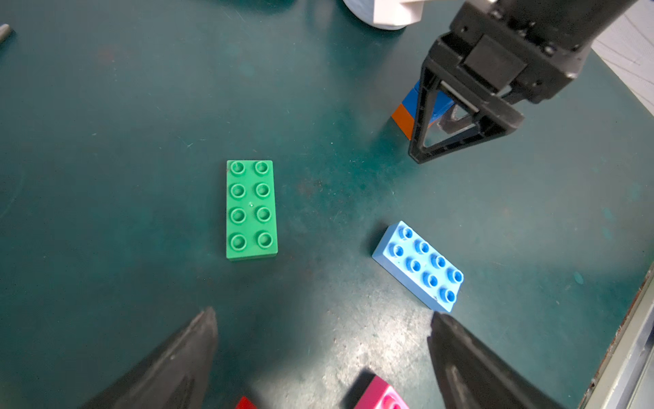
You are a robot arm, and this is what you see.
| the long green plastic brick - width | 3 cm |
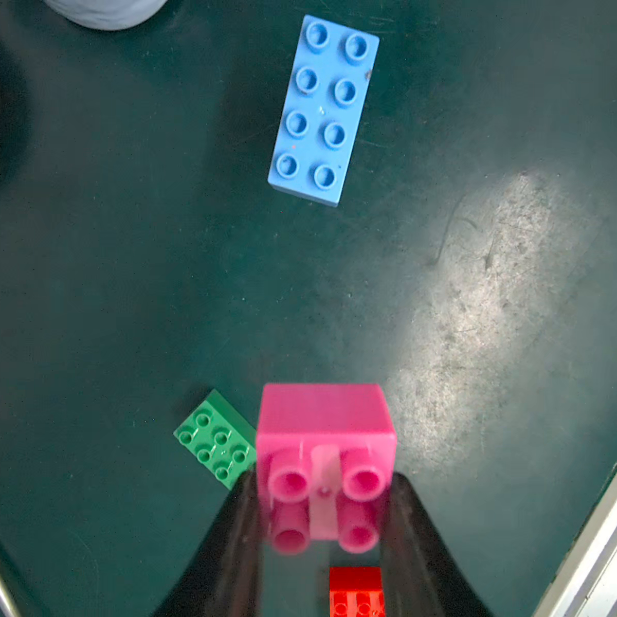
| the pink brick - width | 3 cm |
